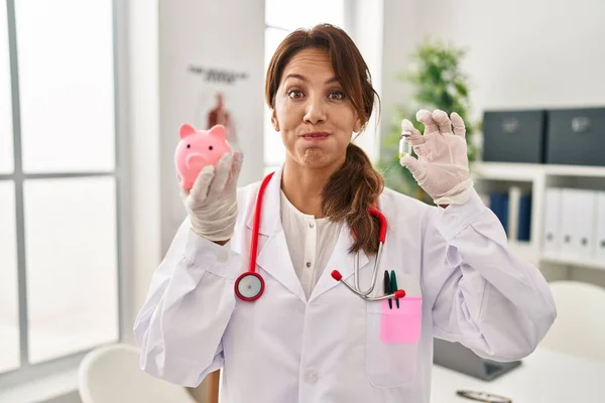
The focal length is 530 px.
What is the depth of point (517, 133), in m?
2.934
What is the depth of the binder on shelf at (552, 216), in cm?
278.3
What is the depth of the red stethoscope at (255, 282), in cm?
113.8
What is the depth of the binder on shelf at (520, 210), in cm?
296.1
